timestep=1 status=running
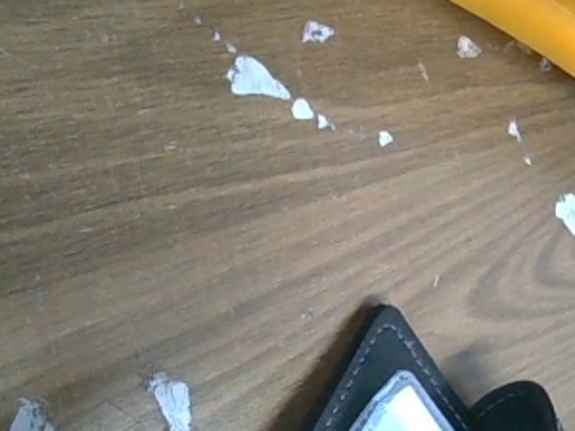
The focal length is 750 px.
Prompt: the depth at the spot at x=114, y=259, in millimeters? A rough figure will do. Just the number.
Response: 117

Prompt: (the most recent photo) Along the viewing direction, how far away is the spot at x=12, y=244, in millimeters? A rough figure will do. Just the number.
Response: 107

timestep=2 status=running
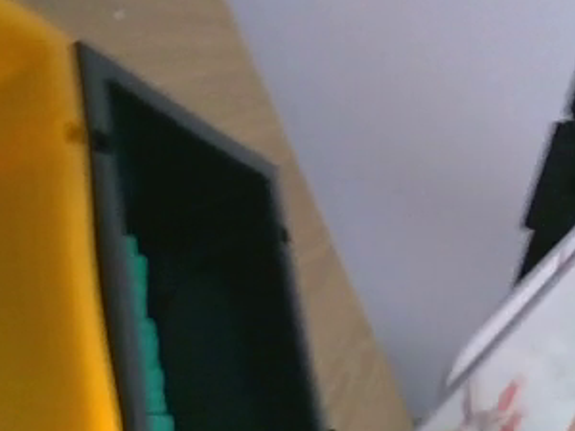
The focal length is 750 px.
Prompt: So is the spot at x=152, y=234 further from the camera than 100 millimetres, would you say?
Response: Yes

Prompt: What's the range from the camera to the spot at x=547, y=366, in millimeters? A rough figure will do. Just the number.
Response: 80

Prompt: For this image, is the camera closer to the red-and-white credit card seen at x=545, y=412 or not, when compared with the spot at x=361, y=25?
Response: Yes

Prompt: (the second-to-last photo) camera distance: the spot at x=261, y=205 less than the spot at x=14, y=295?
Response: No

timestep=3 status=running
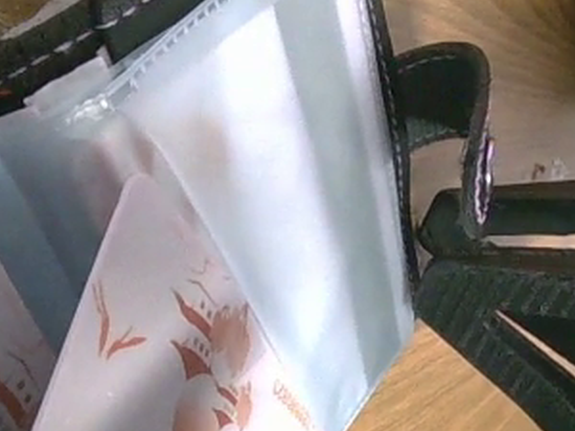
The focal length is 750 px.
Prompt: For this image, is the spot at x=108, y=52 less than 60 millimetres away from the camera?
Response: No

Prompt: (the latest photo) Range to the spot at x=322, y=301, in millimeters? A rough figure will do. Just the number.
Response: 129

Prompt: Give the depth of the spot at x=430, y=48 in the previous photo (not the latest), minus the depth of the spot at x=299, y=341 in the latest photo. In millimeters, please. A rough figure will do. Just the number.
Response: 446

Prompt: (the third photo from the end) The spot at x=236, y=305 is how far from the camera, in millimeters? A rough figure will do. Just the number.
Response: 131

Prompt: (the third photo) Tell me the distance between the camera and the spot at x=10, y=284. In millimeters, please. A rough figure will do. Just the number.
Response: 81

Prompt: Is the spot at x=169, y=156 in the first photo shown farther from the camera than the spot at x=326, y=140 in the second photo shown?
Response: No

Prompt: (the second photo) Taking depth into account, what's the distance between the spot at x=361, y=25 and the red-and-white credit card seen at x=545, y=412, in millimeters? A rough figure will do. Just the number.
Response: 528

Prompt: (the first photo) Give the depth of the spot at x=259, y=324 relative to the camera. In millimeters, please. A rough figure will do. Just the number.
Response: 134

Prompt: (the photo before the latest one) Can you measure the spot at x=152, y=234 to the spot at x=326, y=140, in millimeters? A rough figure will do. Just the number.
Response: 304

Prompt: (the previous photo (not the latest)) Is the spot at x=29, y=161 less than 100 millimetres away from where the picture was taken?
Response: No

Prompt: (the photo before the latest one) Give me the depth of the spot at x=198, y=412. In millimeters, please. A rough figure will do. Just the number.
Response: 302

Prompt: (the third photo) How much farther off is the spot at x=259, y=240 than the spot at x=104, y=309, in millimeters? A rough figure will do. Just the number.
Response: 33

